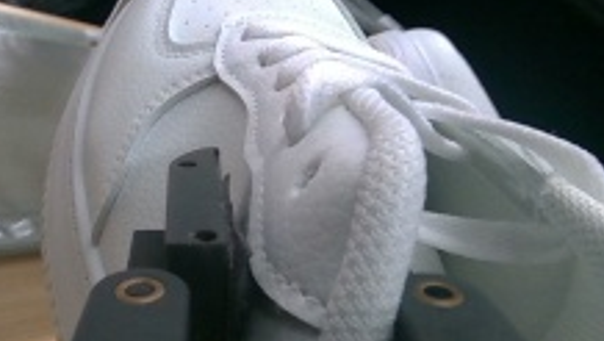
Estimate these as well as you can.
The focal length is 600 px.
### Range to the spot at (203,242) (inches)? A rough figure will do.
3 inches

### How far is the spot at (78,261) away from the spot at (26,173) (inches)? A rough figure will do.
10 inches

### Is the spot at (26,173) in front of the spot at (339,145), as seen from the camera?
no

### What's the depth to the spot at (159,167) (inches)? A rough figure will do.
5 inches

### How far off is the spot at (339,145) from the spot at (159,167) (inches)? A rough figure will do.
2 inches

